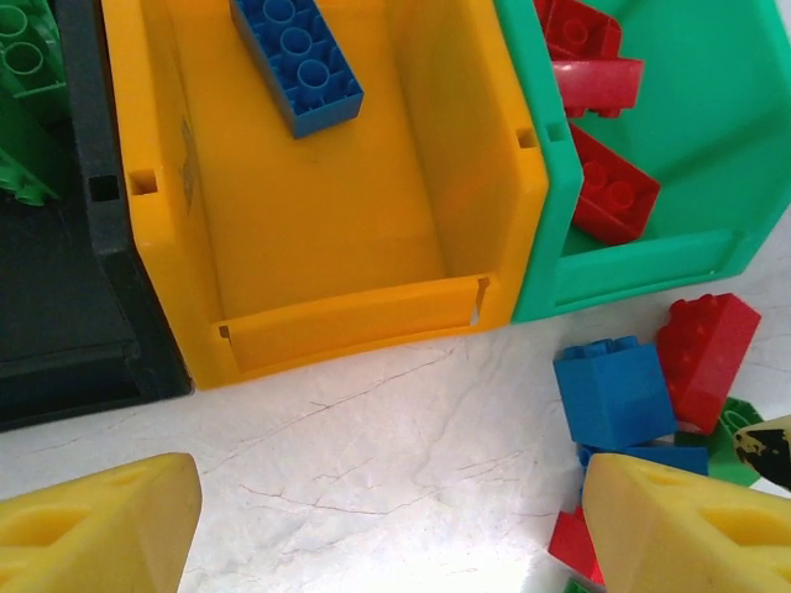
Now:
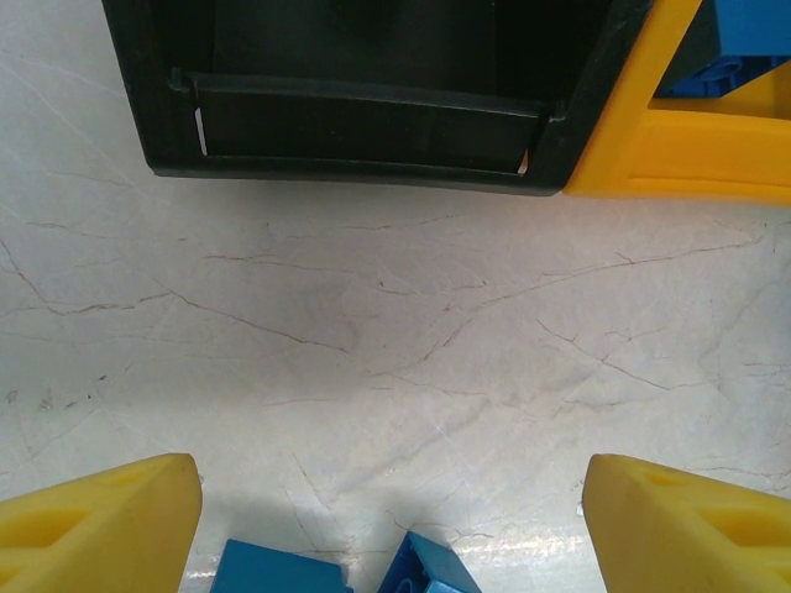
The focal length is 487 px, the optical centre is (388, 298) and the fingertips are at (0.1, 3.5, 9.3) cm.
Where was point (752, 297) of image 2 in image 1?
[454, 405]
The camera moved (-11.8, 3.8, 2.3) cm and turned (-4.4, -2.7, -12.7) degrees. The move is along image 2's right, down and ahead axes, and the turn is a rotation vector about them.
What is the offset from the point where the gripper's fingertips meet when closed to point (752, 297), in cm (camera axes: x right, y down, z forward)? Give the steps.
Same point in image 1: (454, 405)
Lens distortion: small
With the camera's turn undone = (454, 405) rotated by (4.4, 2.7, 12.7) degrees = (455, 381)
Shift in x = 455 − 752 = -297 px
Pixels from centre = 455 − 388 = 67 px
Depth = (focal length × move right − pixels from centre × move ahead) ÷ shift = (487 × (-11.8) − 67 × 2.3) ÷ (-297) = (-5746.6 − 154.1) ÷ (-297) = -5900.7 ÷ (-297) = 19.9 cm
Right of the camera ≈ 15.1 cm
Down from the camera ≈ 0.0 cm
From the fingertips = (right, down, depth) − fingertips = (15.1, 0.0, 19.9) − (0.1, 3.5, 9.3) = (15.0, -3.5, 10.6) cm
Between the fingers? no
